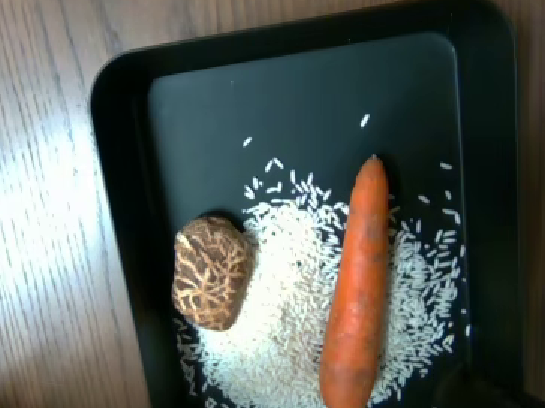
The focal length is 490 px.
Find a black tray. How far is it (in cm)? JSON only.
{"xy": [408, 63], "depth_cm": 23.9}
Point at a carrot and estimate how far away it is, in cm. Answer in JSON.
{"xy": [354, 329], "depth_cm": 25.1}
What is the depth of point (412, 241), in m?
0.259
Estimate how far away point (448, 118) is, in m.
0.243
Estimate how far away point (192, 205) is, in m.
0.272
